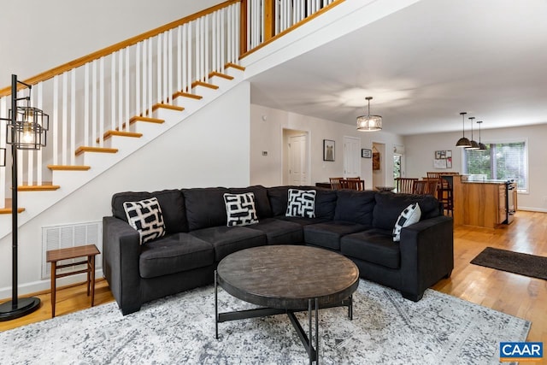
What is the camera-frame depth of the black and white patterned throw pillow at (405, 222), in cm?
254.1
